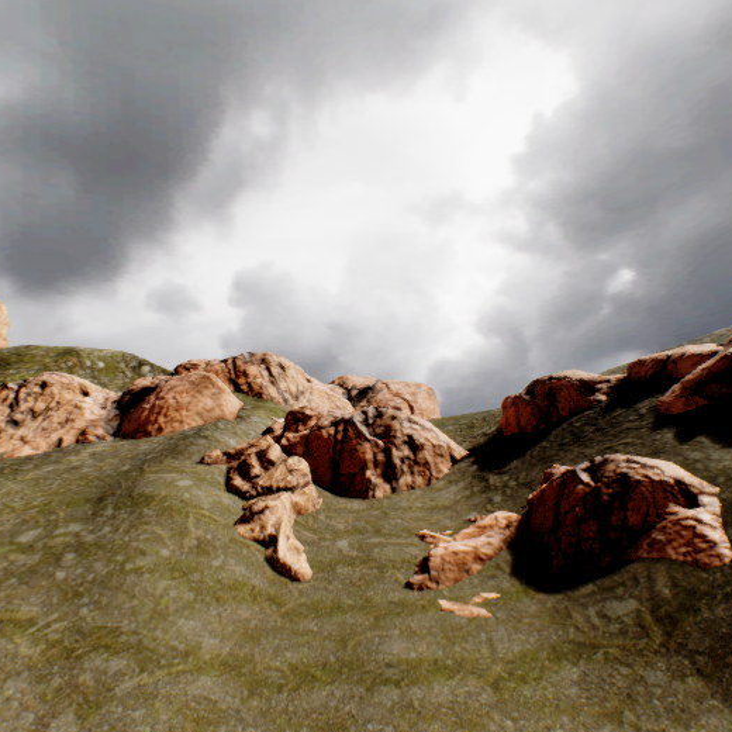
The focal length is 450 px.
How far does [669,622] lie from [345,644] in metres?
8.35

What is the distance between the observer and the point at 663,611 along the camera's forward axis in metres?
11.7

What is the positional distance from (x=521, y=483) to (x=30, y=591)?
68.6 feet

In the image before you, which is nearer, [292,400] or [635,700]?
[635,700]

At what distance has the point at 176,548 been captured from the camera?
17.0m

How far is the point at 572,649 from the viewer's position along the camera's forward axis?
11.7m

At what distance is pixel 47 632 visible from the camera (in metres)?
12.9

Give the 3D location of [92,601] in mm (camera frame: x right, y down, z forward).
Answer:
(-8816, 7589, 14181)

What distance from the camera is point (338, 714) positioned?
1054 centimetres

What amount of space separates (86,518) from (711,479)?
23.4m

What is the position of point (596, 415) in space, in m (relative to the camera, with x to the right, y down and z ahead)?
(12.34, 2.72, 24.92)

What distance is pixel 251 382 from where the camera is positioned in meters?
57.2

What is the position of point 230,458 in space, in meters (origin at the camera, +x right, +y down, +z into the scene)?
(-7.89, 5.35, 25.73)

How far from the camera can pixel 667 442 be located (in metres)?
18.4

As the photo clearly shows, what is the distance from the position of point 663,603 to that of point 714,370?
12.1 metres

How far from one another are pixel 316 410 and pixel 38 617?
2096cm

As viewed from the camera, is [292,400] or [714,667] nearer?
[714,667]

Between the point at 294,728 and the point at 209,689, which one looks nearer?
the point at 294,728

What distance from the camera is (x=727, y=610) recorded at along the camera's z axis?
35.8 ft

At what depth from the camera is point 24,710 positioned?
34.9 ft

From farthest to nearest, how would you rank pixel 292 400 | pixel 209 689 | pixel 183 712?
pixel 292 400 > pixel 209 689 > pixel 183 712

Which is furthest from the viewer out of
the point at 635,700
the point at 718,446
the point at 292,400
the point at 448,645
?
the point at 292,400

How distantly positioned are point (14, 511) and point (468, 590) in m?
20.0
